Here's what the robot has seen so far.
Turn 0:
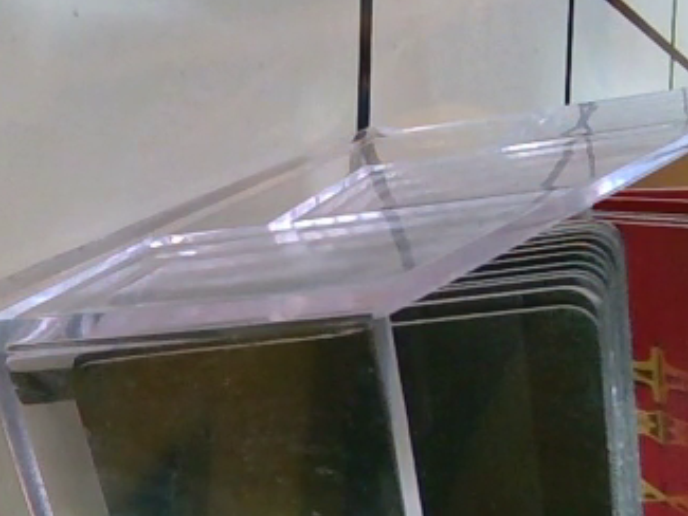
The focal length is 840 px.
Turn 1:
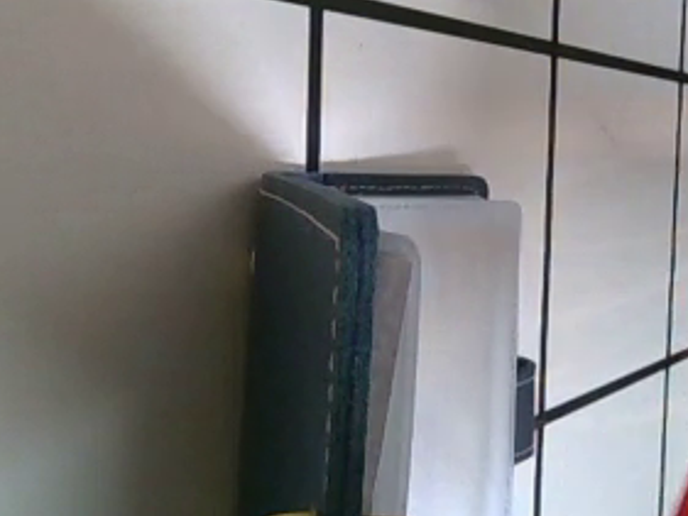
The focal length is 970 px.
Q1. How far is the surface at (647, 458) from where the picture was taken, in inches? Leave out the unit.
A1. 13.2

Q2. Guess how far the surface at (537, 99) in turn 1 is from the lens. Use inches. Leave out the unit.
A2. 9.8

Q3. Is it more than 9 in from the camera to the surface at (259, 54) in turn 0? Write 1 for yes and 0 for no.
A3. 0

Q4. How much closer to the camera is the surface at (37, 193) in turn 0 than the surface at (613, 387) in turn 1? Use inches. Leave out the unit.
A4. 8.3

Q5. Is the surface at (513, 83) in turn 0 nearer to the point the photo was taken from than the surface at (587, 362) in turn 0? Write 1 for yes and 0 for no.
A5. 0

